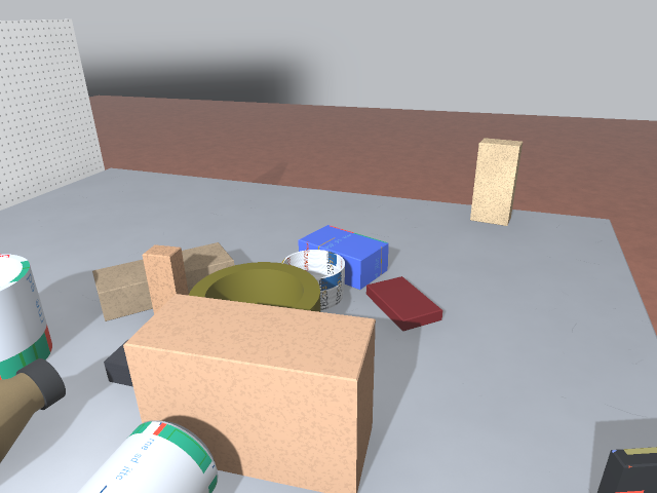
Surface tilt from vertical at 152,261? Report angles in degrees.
1°.

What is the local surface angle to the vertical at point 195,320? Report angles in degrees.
90°.

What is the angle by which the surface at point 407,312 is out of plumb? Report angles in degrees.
89°.

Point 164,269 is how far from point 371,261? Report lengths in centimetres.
19.0 cm.

